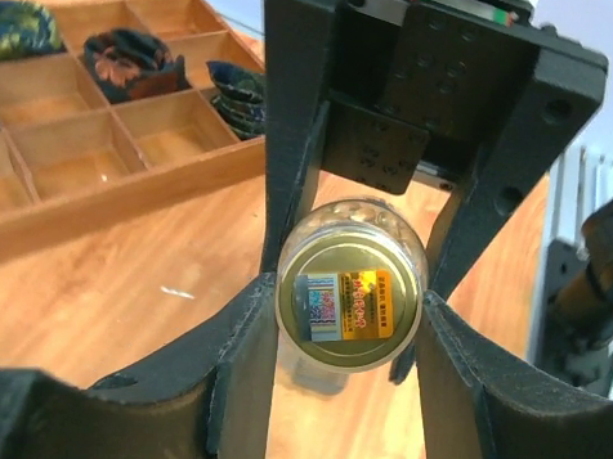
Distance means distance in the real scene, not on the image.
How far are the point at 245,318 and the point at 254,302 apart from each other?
1.2cm

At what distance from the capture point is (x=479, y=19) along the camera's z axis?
0.137 m

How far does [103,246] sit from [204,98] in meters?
0.170

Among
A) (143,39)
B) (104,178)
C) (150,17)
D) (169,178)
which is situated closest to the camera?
(169,178)

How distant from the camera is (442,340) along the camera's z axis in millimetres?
100

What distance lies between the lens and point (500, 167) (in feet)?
0.496

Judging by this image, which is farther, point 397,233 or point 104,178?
point 104,178

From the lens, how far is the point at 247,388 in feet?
0.335

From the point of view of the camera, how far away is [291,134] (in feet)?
0.541

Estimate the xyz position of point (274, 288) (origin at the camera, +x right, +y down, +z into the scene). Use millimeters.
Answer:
(-8, 16, 138)

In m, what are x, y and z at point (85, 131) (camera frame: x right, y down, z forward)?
(-0.195, -0.087, 0.463)

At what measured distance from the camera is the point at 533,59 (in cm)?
14.0

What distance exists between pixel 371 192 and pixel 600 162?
376 millimetres

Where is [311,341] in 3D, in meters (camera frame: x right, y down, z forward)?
(0.001, 0.029, 0.132)

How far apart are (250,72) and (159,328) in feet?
0.821

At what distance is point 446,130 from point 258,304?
3.80 inches

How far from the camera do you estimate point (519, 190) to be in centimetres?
15.4

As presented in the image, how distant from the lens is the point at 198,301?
415mm

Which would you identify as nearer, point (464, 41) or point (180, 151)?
point (464, 41)

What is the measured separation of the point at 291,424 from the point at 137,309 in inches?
5.82

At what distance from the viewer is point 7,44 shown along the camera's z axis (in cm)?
46.0

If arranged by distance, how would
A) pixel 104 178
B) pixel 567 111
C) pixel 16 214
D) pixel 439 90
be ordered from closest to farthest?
pixel 567 111 → pixel 439 90 → pixel 16 214 → pixel 104 178

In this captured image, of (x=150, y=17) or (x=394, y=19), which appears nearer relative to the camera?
(x=394, y=19)
